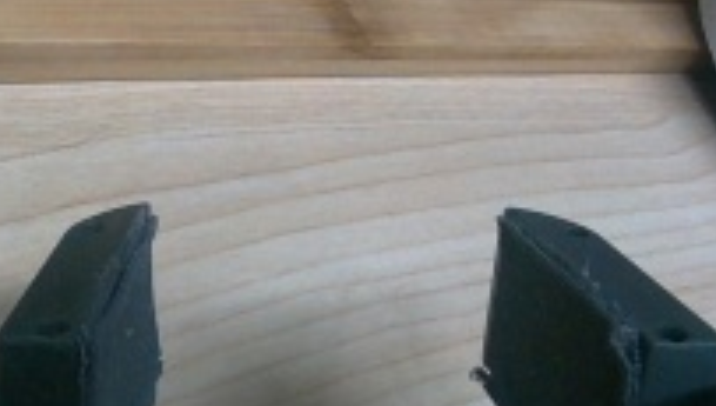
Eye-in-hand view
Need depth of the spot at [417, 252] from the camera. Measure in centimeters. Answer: 15.4 cm.
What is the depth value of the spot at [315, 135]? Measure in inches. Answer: 6.5 in.
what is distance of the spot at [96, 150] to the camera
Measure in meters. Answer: 0.138 m.
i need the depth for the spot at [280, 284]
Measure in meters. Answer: 0.135 m.
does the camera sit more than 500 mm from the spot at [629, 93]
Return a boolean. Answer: False
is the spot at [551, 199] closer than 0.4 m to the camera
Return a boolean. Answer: True
